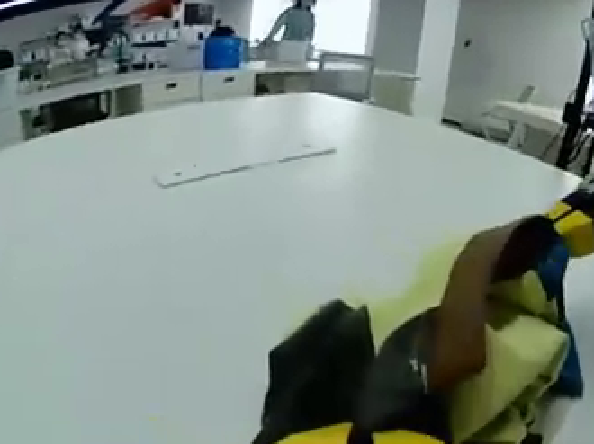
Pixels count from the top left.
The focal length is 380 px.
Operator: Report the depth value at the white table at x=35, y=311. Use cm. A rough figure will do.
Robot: ~25 cm.
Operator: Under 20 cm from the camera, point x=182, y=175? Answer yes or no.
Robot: No.
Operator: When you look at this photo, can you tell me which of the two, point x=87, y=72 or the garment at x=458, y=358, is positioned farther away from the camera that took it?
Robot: Point x=87, y=72.
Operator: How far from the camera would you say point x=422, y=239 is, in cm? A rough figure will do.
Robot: ~36 cm.
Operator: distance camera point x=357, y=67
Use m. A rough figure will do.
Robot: ~2.72 m.
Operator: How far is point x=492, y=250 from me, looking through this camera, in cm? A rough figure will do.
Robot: ~16 cm.
